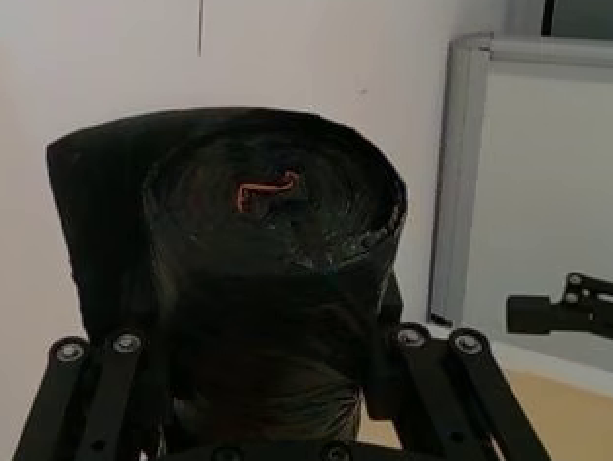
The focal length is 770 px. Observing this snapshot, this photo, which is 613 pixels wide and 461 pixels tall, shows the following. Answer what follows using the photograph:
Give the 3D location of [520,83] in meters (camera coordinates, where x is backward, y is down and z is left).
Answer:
(-0.734, -0.139, -0.199)

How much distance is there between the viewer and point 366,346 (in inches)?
6.14

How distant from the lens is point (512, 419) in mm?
146

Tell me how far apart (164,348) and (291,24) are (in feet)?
1.036

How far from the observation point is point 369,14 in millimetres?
542

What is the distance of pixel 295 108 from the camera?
18.21 inches

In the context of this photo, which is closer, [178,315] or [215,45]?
[178,315]

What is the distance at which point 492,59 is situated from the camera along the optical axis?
737 mm

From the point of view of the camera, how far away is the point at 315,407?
0.155m

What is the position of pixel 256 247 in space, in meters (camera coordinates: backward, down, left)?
(-0.143, 0.003, 0.009)

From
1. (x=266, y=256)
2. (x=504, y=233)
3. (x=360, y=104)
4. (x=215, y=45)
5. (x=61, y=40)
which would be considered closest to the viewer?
(x=266, y=256)

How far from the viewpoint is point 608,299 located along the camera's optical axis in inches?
13.24

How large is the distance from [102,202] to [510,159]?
2.133 ft

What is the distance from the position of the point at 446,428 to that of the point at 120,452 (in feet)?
0.191

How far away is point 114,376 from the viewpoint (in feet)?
0.478

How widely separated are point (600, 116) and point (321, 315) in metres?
0.642

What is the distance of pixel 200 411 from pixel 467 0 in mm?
680

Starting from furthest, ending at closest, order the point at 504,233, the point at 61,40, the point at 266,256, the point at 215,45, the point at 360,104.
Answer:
1. the point at 504,233
2. the point at 360,104
3. the point at 215,45
4. the point at 61,40
5. the point at 266,256

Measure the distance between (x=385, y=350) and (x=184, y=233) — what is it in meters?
0.049

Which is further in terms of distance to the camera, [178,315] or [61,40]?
[61,40]

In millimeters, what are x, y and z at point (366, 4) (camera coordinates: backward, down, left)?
(-531, -156, -41)

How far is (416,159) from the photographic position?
71.5cm

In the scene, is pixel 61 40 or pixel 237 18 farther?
pixel 237 18
